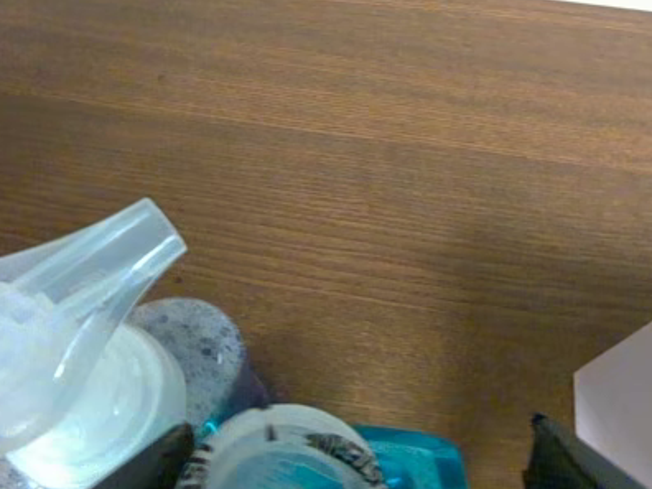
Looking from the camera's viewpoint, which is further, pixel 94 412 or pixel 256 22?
pixel 256 22

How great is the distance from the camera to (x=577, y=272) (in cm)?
27.9

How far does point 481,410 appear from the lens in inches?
9.74

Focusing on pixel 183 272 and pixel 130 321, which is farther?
pixel 183 272

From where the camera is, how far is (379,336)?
0.27 metres

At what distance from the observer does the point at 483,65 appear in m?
0.35

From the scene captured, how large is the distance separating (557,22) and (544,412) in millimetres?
278

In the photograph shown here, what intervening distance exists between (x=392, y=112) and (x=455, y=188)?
0.219 feet

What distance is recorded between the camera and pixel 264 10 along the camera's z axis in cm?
38.7

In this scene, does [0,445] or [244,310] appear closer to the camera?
[0,445]

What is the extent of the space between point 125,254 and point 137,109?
26.9 centimetres

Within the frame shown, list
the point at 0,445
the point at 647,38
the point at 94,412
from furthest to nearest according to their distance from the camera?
1. the point at 647,38
2. the point at 94,412
3. the point at 0,445

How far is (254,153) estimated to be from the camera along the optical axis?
0.33 meters

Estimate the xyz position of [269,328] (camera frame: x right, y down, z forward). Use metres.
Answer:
(-0.028, 0.043, 0.273)

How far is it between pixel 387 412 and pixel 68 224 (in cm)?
20.2

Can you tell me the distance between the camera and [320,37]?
0.37 meters

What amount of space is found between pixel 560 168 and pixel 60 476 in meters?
0.29

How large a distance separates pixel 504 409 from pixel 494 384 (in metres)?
0.01

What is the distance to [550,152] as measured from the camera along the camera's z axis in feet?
1.04

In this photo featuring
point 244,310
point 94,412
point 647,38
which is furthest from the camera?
point 647,38

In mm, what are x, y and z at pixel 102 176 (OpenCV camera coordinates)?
(-129, -39, 323)

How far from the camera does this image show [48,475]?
126 millimetres

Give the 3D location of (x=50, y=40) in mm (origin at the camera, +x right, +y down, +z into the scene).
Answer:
(-186, -138, 380)
